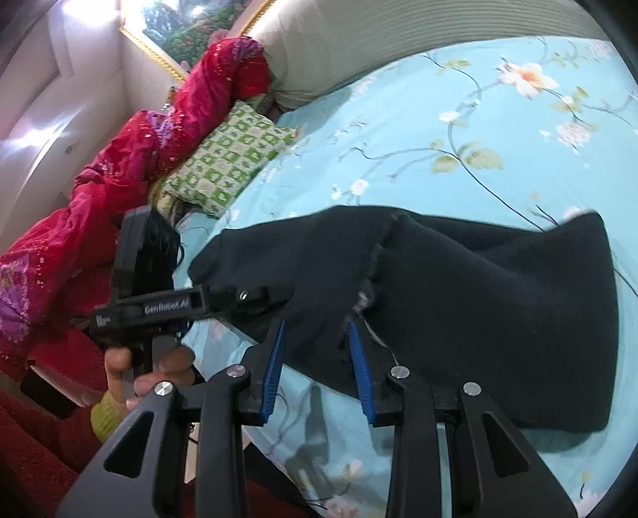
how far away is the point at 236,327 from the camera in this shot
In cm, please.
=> 28.3cm
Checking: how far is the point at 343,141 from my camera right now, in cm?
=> 40.9cm
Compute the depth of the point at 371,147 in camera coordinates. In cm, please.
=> 33.8cm
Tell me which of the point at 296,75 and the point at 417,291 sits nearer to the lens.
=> The point at 417,291
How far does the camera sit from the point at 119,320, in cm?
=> 12.6cm
